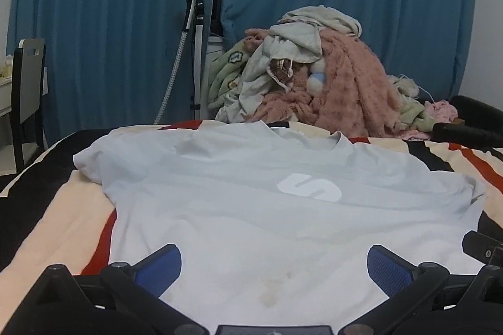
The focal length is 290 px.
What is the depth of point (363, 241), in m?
0.36
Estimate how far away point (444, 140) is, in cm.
114.5
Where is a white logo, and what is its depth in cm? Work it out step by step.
Position in the image: (310, 187)
Opposite edges: (280, 181), (341, 192)
Apparent span = sqrt((341 - 280)**2 + (192 - 181)**2) = 62 px
True span ~ 10.1 cm
Distance = focal length * true span / apparent span = 290 * 10.1 / 62 = 47.2 cm
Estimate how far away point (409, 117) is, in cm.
123.6
